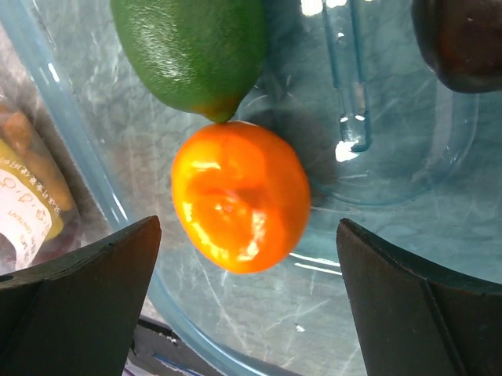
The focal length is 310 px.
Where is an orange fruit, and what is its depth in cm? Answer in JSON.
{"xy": [241, 193], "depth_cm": 14.5}
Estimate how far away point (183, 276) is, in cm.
32.3
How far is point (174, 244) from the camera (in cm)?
30.3
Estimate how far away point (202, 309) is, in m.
0.338
